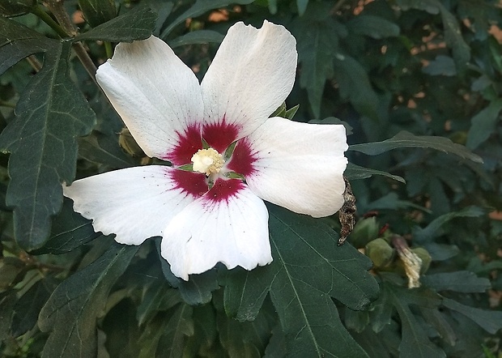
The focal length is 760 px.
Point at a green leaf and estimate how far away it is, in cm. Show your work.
Position in the image: (417, 143)
Edge pixels: (349, 147), (482, 159)
Size in pixels = sqrt((482 - 349)^2 + (159 - 147)^2) = 134 px
True size: about 4.9 cm
Distance from the camera = focal length * true size / size in pixels = 760 * 4.9 / 134 = 27.8 cm
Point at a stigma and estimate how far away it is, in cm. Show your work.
Position in the image: (207, 161)
Edge pixels: (192, 160), (224, 162)
Size in pixels = sqrt((224 - 192)^2 + (162 - 160)^2) = 32 px
True size: about 1.1 cm
Distance from the camera = focal length * true size / size in pixels = 760 * 1.1 / 32 = 26.1 cm
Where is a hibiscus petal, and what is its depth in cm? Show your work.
Position in the image: (133, 201)
Edge pixels: (74, 206), (206, 186)
Size in pixels = sqrt((206 - 74)^2 + (206 - 186)^2) = 134 px
True size: about 4.3 cm
Distance from the camera = focal length * true size / size in pixels = 760 * 4.3 / 134 = 24.4 cm
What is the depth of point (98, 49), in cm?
39.9
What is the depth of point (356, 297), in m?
0.26
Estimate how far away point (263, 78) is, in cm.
25.0
